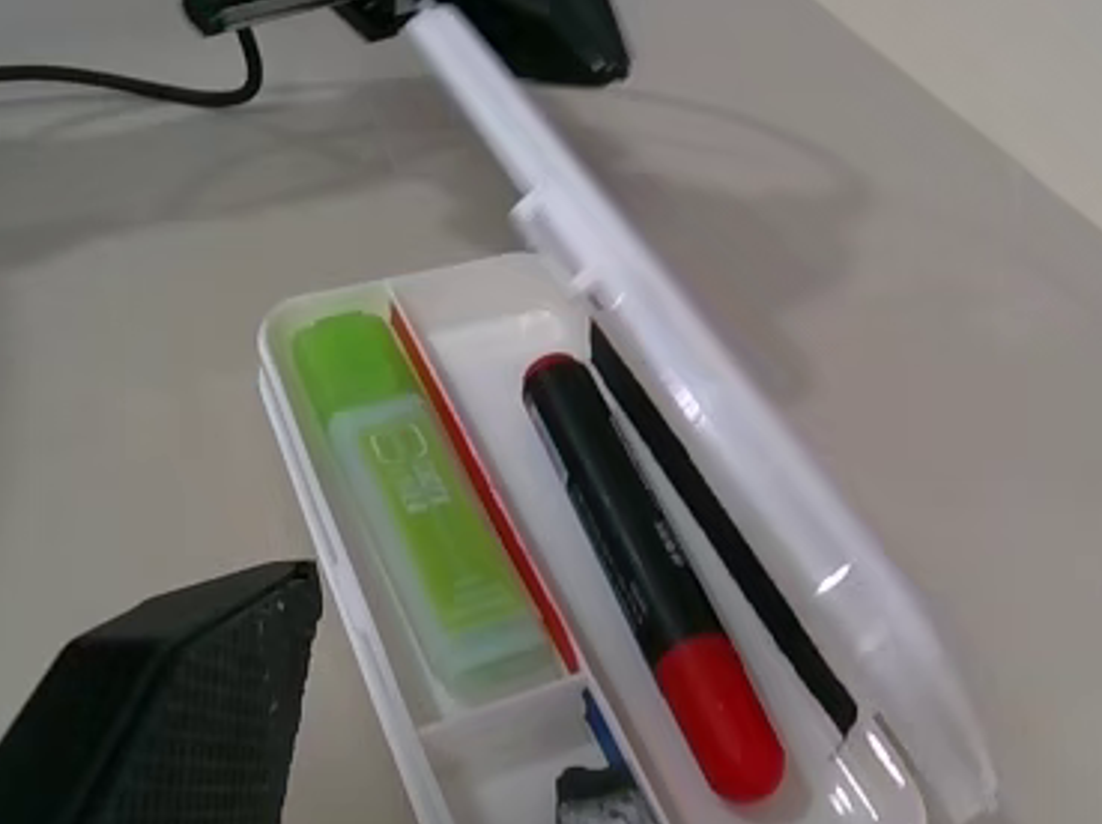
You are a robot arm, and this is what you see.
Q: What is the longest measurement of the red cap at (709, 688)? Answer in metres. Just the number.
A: 0.035
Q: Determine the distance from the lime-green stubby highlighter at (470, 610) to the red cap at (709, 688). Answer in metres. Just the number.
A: 0.054
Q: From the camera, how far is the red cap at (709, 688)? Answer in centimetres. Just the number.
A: 24.2
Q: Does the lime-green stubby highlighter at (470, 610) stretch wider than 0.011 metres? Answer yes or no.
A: yes
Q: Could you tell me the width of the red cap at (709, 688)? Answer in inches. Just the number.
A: 0.6
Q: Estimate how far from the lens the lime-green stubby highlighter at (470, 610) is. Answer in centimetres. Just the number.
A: 25.5
